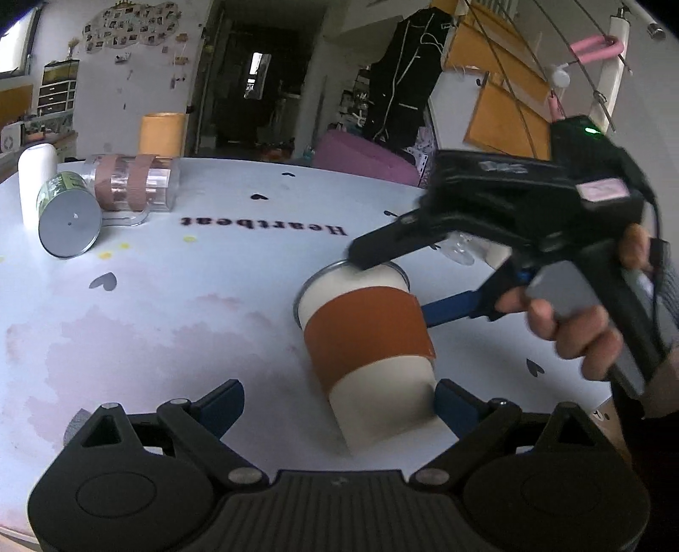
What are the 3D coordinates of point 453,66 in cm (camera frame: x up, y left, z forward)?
(79.8, -37.6, 76.0)

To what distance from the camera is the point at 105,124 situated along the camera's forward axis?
1.765 meters

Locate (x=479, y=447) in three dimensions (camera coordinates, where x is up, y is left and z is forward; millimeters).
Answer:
(-34, -35, 69)

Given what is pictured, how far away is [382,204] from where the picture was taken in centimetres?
57.3

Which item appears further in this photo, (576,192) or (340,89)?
(340,89)

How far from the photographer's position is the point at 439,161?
11.4 centimetres

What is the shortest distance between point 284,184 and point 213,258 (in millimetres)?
290

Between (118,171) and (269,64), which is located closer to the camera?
(118,171)

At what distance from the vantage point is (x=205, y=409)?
102mm

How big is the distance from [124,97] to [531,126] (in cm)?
280.4

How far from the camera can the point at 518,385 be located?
259 millimetres

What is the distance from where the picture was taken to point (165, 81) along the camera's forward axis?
69.56 inches

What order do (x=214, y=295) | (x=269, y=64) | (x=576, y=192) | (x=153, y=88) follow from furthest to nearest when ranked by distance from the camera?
1. (x=269, y=64)
2. (x=153, y=88)
3. (x=214, y=295)
4. (x=576, y=192)

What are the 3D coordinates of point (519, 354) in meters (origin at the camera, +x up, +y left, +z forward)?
(-0.047, -0.196, 0.301)

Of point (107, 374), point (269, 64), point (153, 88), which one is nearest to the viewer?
point (107, 374)

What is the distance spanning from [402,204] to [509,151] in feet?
1.795

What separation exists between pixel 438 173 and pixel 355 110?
73.14 inches

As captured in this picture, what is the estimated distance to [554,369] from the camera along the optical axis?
29.6 centimetres

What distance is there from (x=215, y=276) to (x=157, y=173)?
0.536 feet

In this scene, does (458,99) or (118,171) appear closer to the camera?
(118,171)

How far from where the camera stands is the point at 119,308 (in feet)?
0.674

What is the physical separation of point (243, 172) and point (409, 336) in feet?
1.712

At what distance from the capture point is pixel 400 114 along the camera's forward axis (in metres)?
1.007
